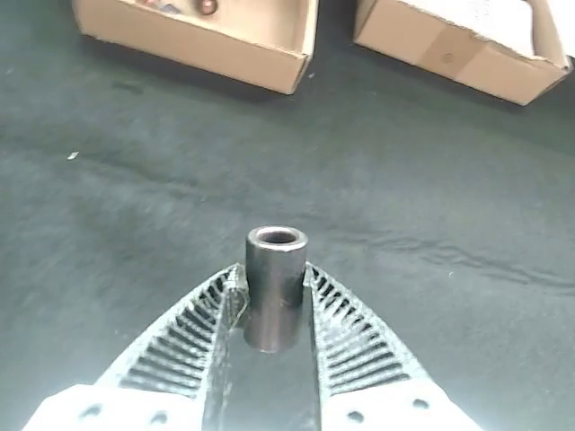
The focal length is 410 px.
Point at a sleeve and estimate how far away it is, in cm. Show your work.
Position in the image: (276, 295)
Endpoints: (269, 353), (277, 227)
Span in the image = √((277 - 269)² + (353 - 227)²) = 126 px
True span ≈ 4.0 cm
Depth = focal length × true span / span in the image = 410 × 4.0 / 126 = 13.0 cm
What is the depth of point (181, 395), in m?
0.080
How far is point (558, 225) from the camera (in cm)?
33.6
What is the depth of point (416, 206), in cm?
30.3
